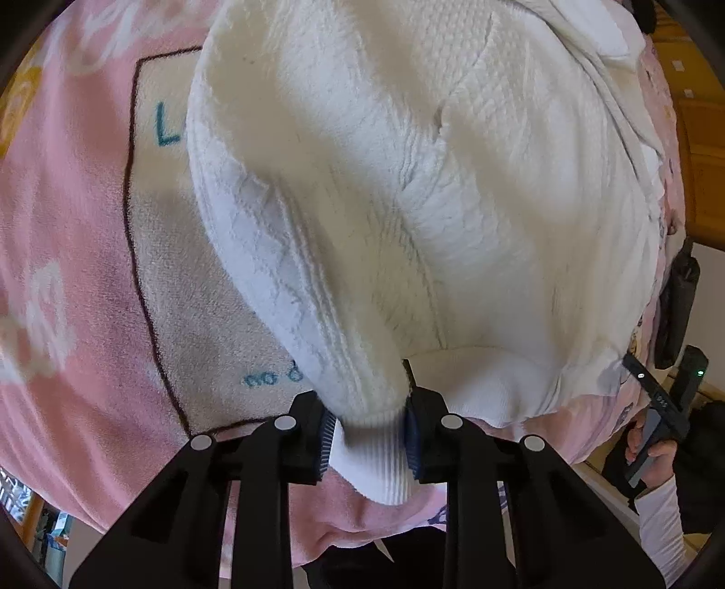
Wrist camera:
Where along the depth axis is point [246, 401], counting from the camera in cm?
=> 11.3
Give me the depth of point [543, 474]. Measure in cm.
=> 5.2
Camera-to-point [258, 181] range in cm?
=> 7.8
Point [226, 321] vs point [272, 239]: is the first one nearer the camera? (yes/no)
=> No.
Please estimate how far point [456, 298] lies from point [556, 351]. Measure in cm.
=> 11.1
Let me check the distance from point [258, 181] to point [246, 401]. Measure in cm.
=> 9.4
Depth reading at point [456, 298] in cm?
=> 14.0
